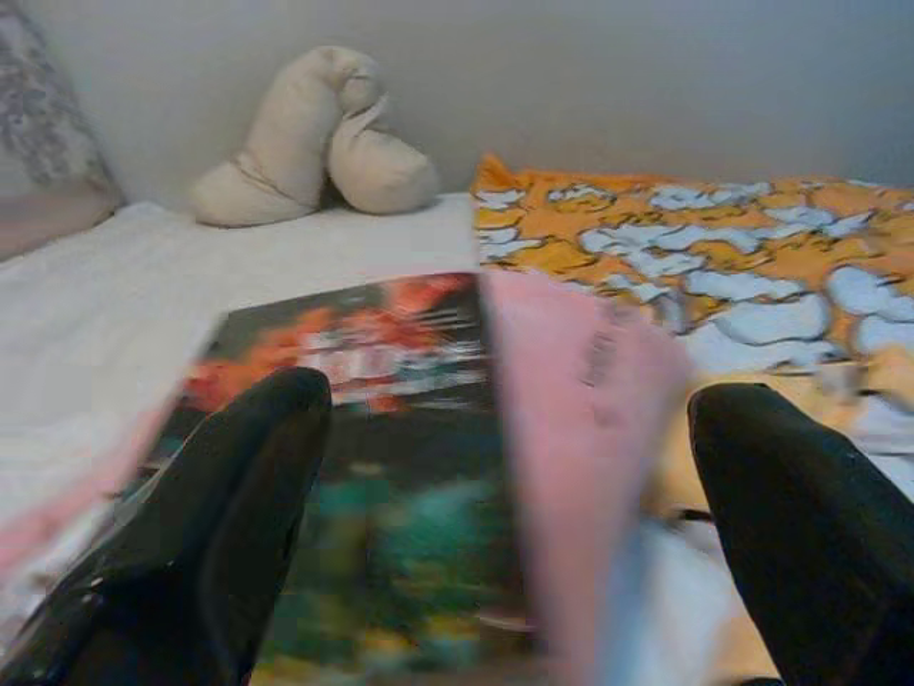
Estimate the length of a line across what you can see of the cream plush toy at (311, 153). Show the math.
Actual size ≈ 27.5 cm
Opposite edges: (303, 56), (316, 210)
Size in pixels = √((316 − 303)² + (210 − 56)²) = 155 px
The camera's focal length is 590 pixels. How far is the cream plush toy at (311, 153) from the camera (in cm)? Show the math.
Distance from the camera = focal length × actual size / size in pixels = 590 × 27.5 / 155 = 104.7 cm
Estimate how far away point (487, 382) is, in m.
0.23
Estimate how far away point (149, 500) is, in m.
0.06
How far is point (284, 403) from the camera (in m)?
0.09
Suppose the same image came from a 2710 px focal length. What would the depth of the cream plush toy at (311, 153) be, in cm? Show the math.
Distance from the camera = focal length × actual size / size in pixels = 2710 × 27.5 / 155 = 480.8 cm
